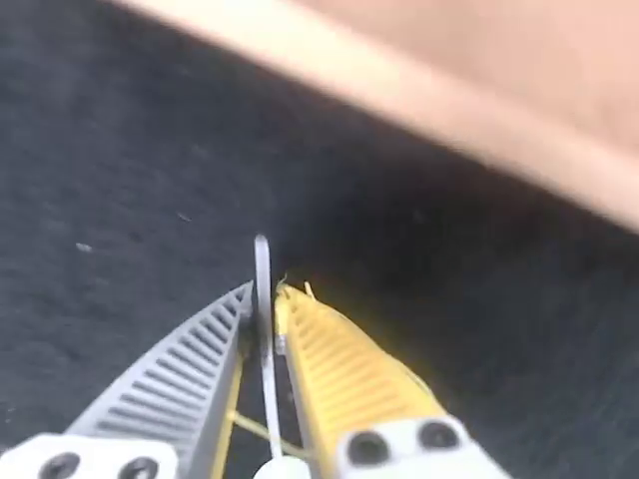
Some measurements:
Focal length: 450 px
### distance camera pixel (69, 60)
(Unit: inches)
The camera is 4 inches from pixel (69, 60).

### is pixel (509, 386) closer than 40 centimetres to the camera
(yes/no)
Yes.

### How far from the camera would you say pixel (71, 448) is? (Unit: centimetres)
7 centimetres, roughly.

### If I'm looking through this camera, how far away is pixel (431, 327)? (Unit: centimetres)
Around 14 centimetres.

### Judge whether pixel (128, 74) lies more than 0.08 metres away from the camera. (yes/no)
Yes.

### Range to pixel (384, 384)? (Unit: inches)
Estimated at 4 inches.

